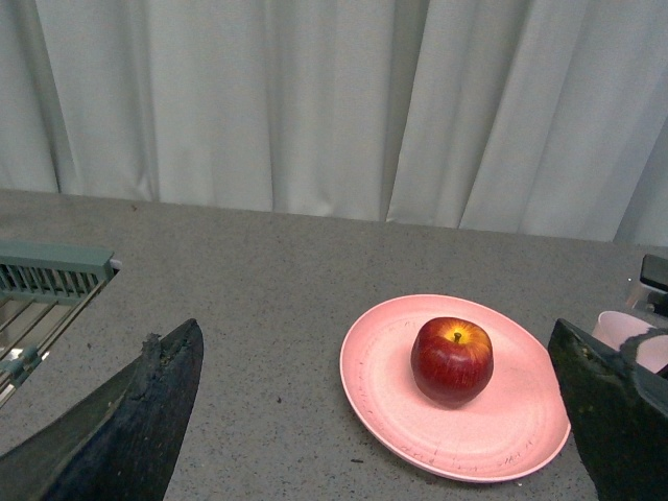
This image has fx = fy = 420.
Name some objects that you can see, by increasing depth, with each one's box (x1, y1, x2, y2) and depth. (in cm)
- red apple: [411, 317, 494, 407]; 36.9 cm
- pink plate: [340, 295, 570, 482]; 39.7 cm
- green dish rack: [0, 240, 115, 407]; 63.1 cm

